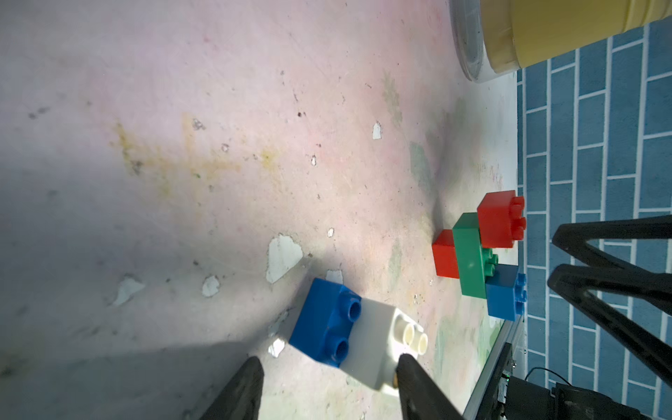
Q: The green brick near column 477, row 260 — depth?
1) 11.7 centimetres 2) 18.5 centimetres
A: 2)
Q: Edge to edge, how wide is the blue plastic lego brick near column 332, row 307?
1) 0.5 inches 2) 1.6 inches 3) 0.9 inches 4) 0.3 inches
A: 3)
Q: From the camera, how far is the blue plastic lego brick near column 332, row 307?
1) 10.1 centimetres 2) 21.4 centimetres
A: 1)
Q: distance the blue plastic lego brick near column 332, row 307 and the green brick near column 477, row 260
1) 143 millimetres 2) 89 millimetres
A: 1)
